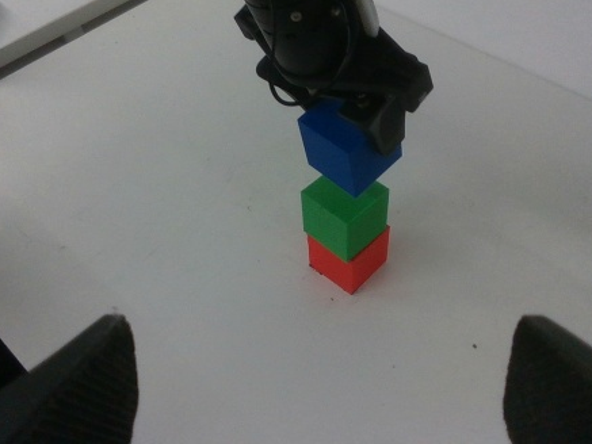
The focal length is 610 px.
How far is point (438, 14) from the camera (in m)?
0.753
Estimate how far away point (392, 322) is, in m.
0.512
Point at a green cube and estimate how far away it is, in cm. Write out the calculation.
Position in the image: (343, 218)
Opposite edges: (303, 215), (386, 224)
Apparent size = sqrt((386 - 303)^2 + (224 - 215)^2) = 83 px
Physical size: about 6.8 cm
Depth = focal length * physical size / apparent size = 610 * 6.8 / 83 = 50.0 cm
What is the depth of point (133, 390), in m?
0.117
